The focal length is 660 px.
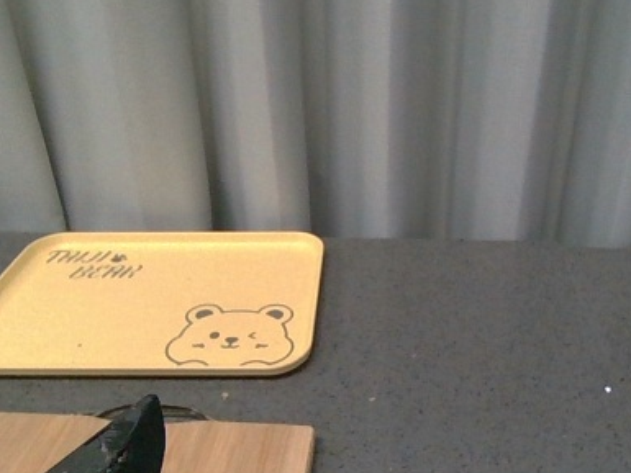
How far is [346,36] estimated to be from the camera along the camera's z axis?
2.158ft

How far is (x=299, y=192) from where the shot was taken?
0.73 meters

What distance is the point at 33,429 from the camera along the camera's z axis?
1.506ft

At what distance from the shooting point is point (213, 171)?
2.439ft

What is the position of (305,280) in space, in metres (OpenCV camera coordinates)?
(-0.009, 0.044, 0.646)

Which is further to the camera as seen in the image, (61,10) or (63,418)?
(61,10)

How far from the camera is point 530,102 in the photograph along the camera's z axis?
0.64 meters

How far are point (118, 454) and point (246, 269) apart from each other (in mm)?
592

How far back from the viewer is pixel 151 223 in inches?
28.95

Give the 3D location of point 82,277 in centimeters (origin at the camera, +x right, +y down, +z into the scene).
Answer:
(-23.5, 4.2, 68.0)

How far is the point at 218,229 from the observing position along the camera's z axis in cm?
77.6

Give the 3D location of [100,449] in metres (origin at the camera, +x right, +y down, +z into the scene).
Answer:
(-0.028, 0.027, 0.085)

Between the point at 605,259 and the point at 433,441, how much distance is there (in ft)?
1.09

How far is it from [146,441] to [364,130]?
24.37 inches

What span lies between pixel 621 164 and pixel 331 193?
12.42 inches

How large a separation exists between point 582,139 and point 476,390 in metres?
0.34

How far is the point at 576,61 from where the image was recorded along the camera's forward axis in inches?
25.42

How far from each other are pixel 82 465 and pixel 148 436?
0.043 ft

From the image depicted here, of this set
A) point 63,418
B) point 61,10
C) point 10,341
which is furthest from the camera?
point 61,10

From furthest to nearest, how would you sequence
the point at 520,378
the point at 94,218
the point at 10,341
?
the point at 94,218
the point at 10,341
the point at 520,378

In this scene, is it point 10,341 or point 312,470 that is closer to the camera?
point 312,470

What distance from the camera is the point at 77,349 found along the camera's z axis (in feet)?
1.87

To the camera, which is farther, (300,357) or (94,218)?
(94,218)
